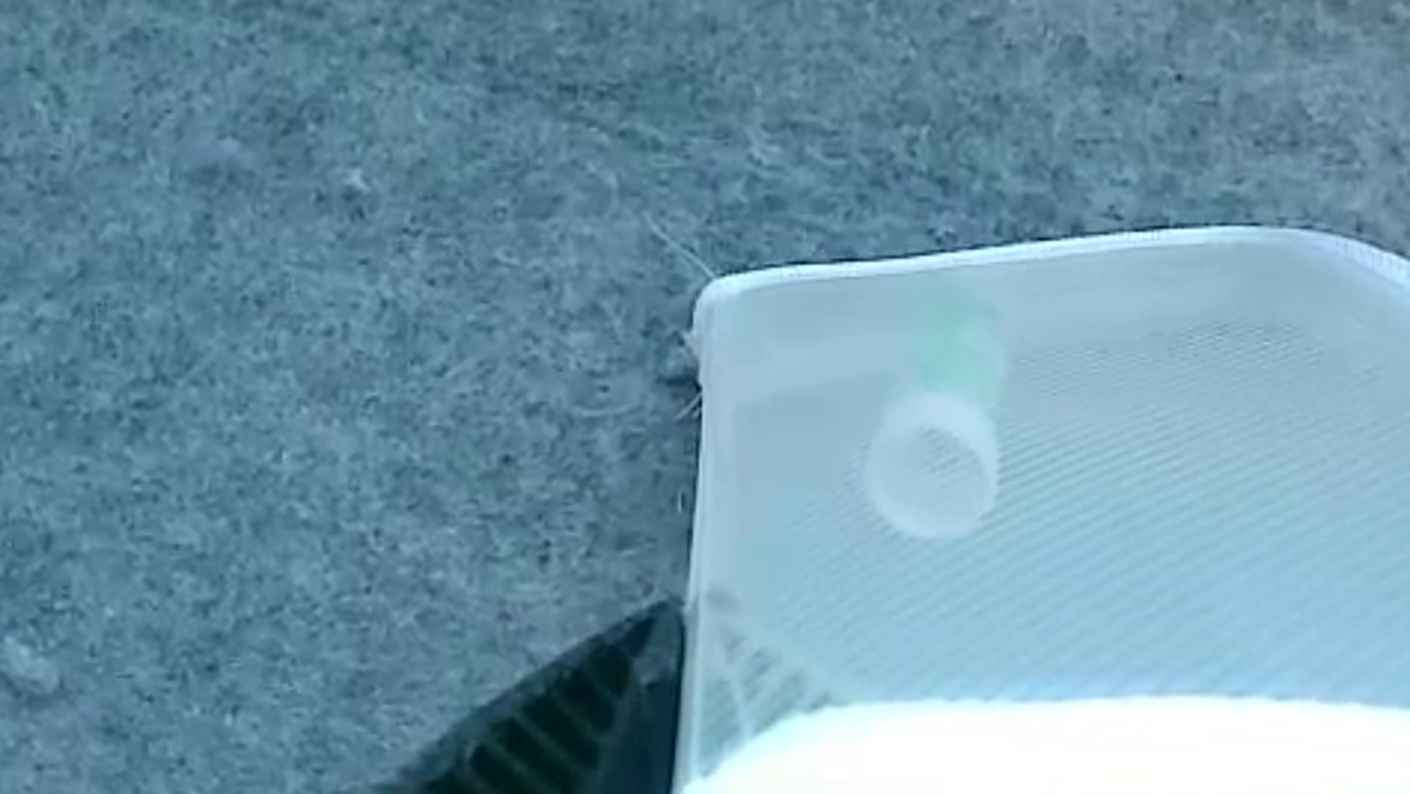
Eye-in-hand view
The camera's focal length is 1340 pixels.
In reality, the small tube @ (935, 447) is 2 centimeters wide.
End to end, the small tube @ (935, 447) spans about 4 centimeters.
In camera coordinates, the small tube @ (935, 447) has a depth of 24 centimeters.
The 3D distance between the pouch @ (1206, 504) and the small tube @ (935, 447) comes to 5 centimeters.
